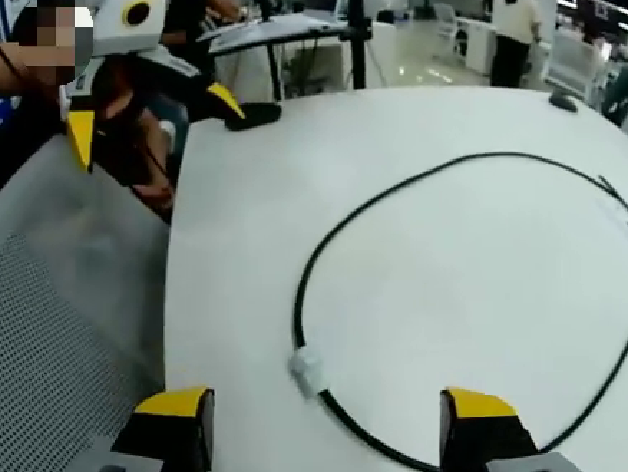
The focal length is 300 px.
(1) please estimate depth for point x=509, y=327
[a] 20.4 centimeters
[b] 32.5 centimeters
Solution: a
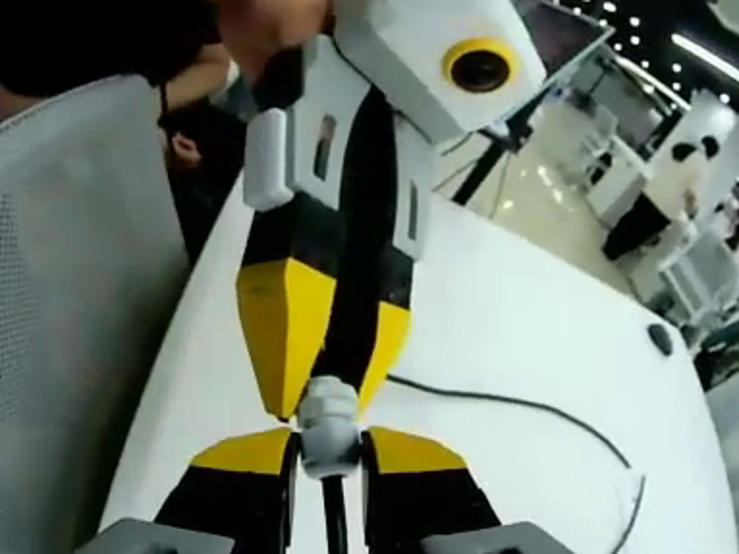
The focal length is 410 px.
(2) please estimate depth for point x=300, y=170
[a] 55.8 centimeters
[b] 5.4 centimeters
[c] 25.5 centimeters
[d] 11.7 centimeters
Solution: d
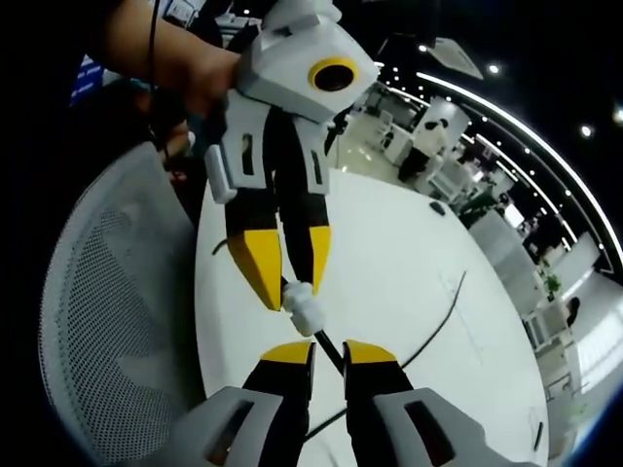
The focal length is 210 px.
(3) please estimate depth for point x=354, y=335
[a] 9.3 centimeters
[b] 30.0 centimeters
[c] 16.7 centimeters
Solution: b
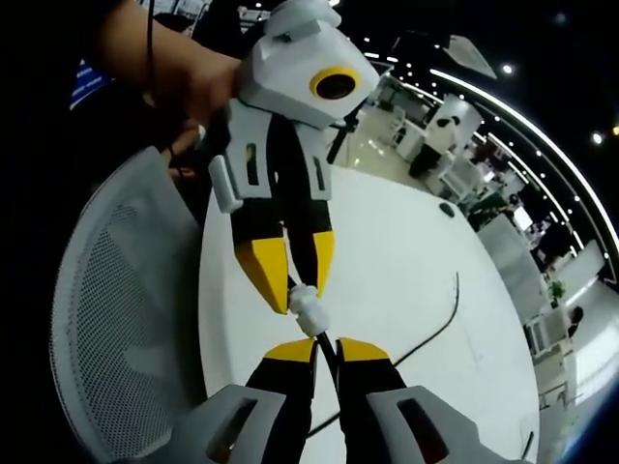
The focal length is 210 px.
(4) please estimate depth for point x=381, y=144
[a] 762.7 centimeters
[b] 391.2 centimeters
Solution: b
